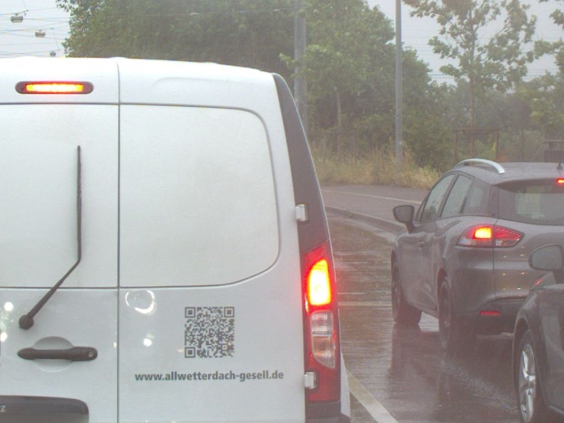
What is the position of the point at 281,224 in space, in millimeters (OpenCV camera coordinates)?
(-1, 39, 5840)

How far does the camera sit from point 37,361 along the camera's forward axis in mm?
5744

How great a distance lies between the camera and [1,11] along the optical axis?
5.78m

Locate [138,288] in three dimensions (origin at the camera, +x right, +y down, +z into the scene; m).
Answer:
(-0.43, 0.23, 5.77)

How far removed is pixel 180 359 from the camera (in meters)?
5.78

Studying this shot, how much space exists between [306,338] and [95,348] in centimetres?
64

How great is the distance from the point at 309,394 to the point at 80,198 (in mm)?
900

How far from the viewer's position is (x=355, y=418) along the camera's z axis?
5.88m

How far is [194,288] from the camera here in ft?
19.0

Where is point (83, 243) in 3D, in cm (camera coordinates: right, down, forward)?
(-59, 9, 574)

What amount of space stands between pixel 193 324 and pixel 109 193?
18.1 inches

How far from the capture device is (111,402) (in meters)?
5.76

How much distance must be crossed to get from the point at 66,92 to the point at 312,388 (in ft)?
3.78

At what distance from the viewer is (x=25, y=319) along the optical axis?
18.8ft

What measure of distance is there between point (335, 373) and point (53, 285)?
0.88m

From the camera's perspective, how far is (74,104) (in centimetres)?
643

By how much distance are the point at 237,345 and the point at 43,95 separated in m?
0.94

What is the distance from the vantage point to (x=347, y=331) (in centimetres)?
595
